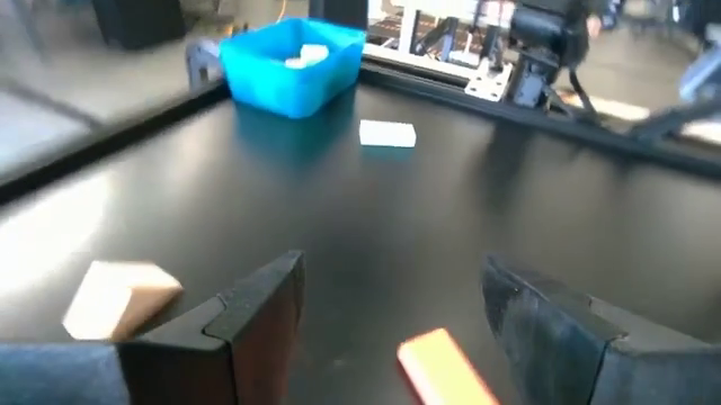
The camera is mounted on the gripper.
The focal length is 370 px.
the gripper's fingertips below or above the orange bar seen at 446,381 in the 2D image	above
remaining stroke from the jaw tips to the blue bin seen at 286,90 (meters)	0.338
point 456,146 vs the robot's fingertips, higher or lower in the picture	higher
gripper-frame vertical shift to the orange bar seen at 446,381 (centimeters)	down: 10.1
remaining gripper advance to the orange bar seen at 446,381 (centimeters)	5.5
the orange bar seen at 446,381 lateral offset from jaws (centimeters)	right: 3.5
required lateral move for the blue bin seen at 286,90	left
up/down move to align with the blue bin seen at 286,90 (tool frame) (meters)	up: 0.037
